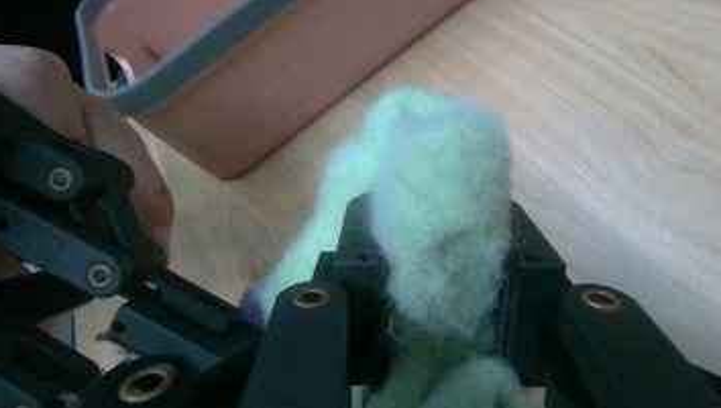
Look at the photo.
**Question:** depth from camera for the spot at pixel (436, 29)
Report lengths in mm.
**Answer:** 289

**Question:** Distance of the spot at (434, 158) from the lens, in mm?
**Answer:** 77

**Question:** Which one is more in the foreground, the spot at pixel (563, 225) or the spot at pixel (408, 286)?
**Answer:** spot at pixel (408, 286)

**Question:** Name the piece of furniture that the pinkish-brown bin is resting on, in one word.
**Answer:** Table

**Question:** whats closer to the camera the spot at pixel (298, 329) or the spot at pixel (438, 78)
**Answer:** spot at pixel (298, 329)

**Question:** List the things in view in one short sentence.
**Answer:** A black gripper, a fuzzy pale green item, a pinkish-brown bin with a grey rim, a wooden table and part of a person's hand are in view.

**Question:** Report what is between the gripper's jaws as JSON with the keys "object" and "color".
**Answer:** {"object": "fuzzy fabric item", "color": "pale green"}

